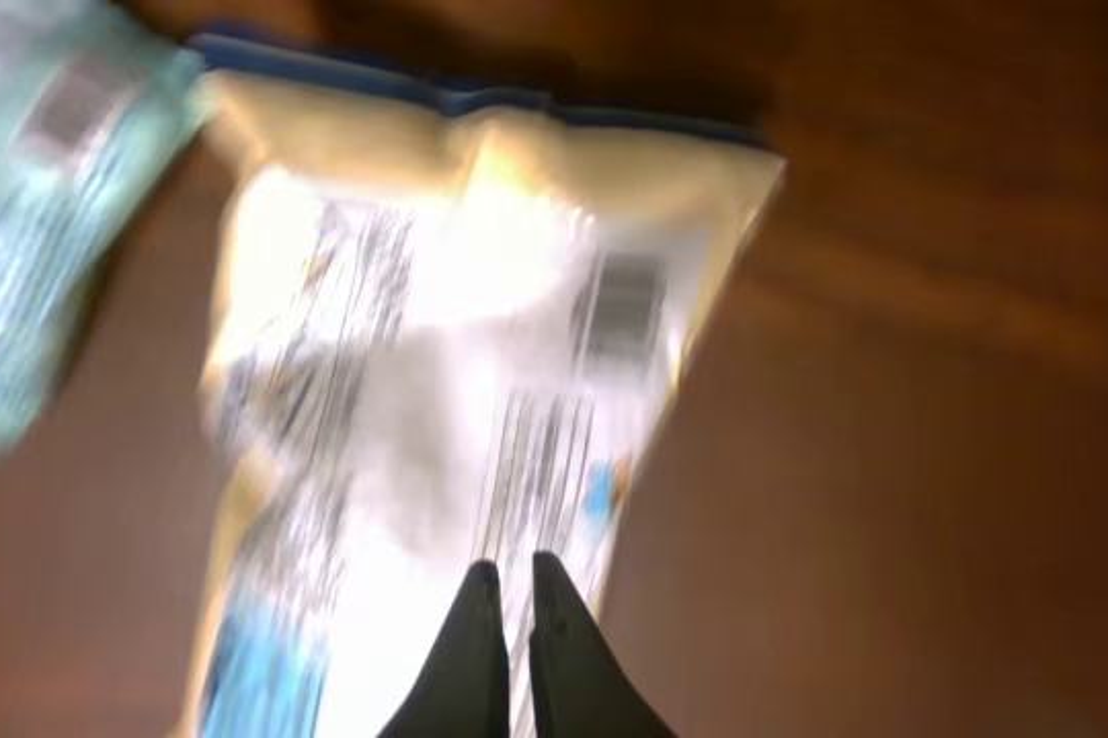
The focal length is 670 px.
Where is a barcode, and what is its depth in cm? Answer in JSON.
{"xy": [83, 101], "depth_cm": 15.3}
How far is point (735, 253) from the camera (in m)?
0.180
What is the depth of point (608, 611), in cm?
21.9
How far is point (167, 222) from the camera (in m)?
0.187
